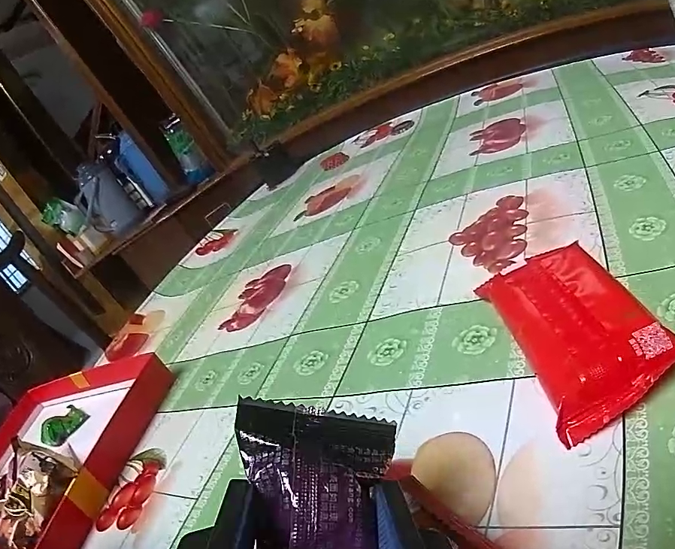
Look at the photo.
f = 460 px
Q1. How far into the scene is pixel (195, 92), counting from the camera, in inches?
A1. Its depth is about 61.0 in.

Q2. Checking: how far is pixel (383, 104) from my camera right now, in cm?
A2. 131.5 cm from the camera.

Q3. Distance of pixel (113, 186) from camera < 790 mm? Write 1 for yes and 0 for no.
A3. 0

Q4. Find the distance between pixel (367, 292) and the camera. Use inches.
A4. Depth: 12.0 in.

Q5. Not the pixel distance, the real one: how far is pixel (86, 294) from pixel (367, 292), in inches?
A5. Roughly 90.7 in.

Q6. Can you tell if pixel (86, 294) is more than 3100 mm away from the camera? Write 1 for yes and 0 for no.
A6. 0

